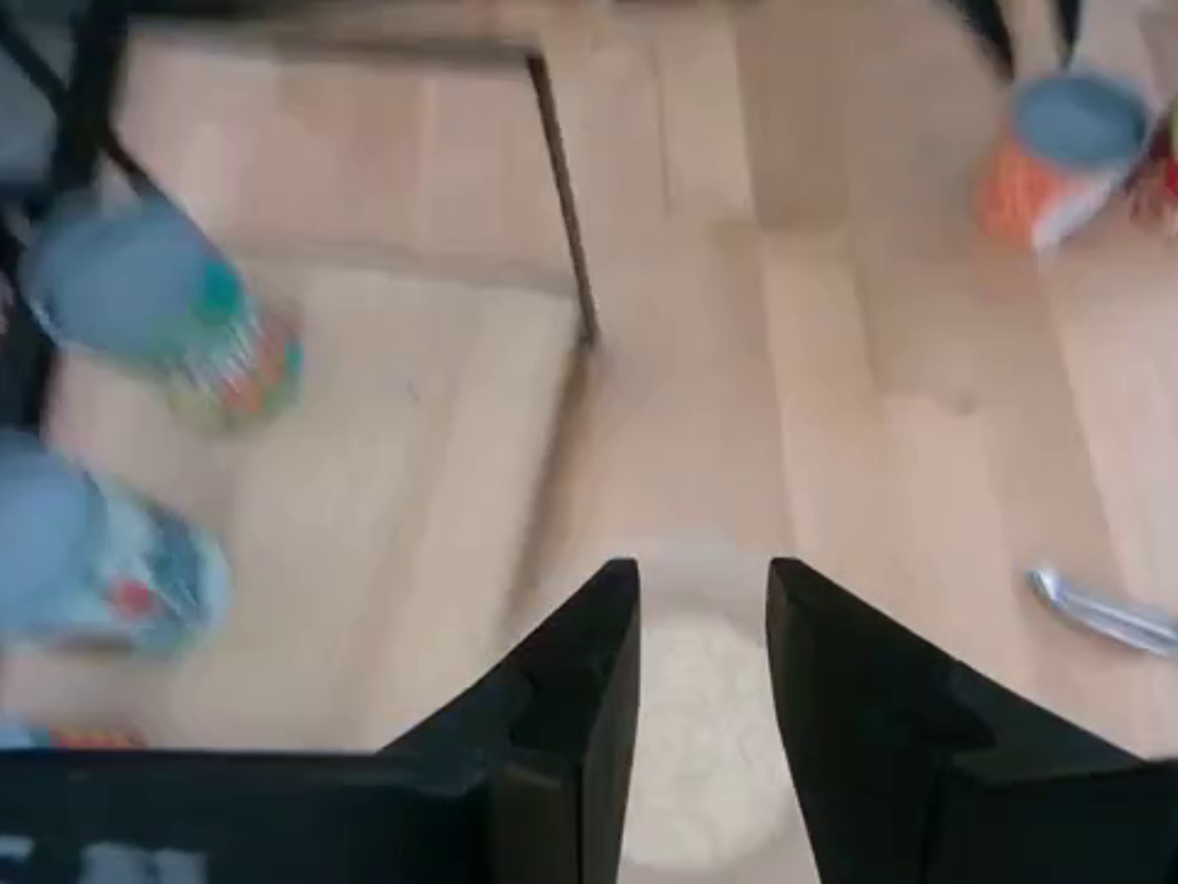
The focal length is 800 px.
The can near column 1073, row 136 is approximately 5.7 centimeters in width.
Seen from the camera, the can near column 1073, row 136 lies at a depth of 36.9 centimeters.
